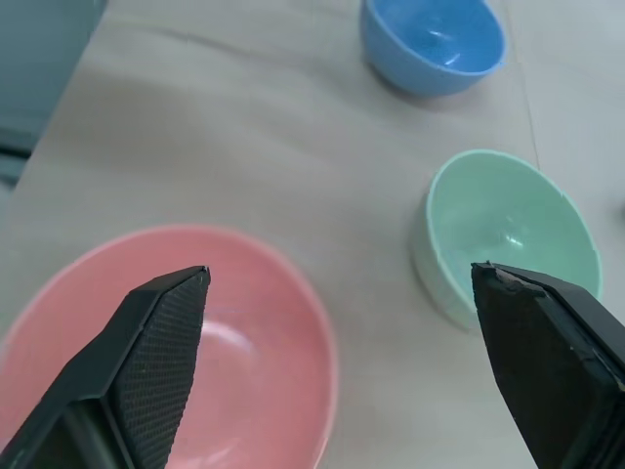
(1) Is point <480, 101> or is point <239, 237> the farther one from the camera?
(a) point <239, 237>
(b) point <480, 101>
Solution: (b)
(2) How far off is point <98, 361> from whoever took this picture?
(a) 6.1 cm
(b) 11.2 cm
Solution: (a)
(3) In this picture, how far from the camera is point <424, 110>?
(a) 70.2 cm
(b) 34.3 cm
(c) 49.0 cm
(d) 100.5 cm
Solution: (b)
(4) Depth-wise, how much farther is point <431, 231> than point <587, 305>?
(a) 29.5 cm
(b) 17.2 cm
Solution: (b)
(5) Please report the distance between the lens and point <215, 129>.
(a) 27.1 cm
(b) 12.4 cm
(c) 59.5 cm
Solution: (a)
